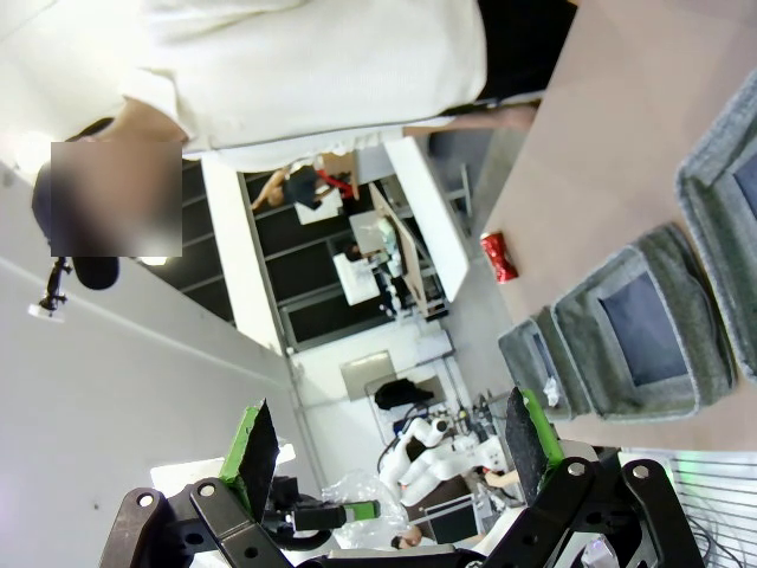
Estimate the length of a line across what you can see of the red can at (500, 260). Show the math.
Real span: about 12.0 cm
Opposite edges: (489, 233), (508, 280)
Span in the image = sqrt((508 - 489)^2 + (280 - 233)^2) = 51 px
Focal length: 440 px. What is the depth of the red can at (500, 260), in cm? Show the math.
Distance from the camera = focal length * real span / span in the image = 440 * 12.0 / 51 = 103.5 cm
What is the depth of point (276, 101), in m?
0.570
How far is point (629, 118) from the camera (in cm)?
44.7
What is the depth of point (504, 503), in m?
2.270
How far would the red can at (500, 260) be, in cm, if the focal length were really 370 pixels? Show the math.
Distance from the camera = focal length * real span / span in the image = 370 * 12.0 / 51 = 87.1 cm
